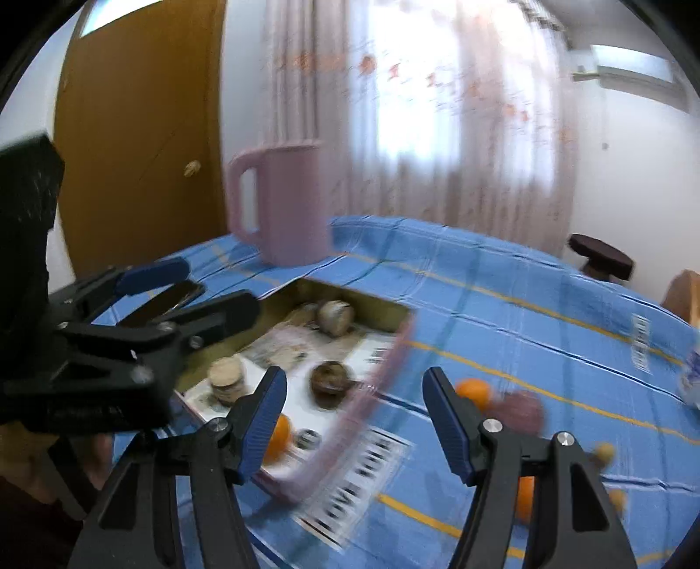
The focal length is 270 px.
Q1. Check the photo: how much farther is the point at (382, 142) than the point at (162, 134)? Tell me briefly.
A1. Close to 328 mm.

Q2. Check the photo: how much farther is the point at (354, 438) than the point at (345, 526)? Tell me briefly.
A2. Close to 59 mm.

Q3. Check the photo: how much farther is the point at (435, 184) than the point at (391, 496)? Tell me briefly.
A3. Close to 1067 mm.

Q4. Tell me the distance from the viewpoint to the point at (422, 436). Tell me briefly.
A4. Approximately 182 mm.

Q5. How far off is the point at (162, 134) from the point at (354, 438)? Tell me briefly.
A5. Just about 1157 mm.

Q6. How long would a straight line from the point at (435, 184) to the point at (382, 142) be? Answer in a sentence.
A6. It comes to 364 mm.

